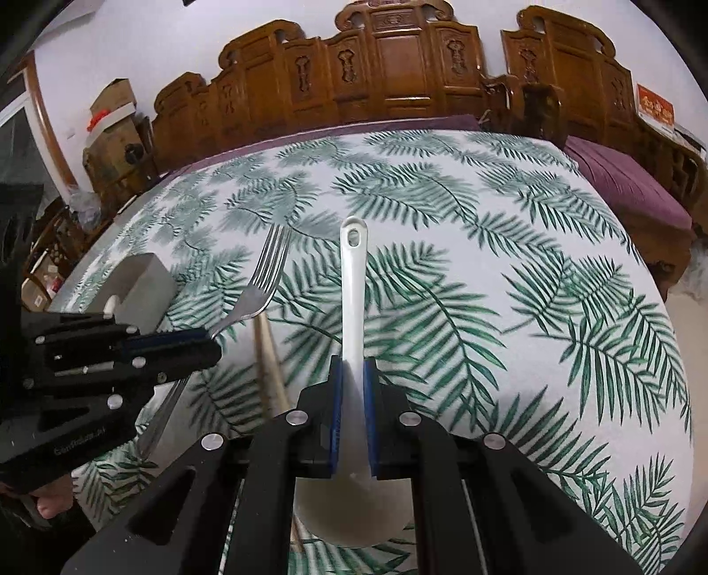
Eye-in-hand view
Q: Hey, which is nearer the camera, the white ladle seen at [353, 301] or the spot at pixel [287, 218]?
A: the white ladle seen at [353, 301]
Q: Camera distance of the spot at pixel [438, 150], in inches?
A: 16.0 inches
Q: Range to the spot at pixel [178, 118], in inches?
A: 48.3 inches
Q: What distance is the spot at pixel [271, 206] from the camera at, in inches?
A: 14.5 inches
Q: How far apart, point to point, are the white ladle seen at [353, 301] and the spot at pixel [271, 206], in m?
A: 0.290 metres
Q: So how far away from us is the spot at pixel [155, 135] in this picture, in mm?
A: 1335 millimetres
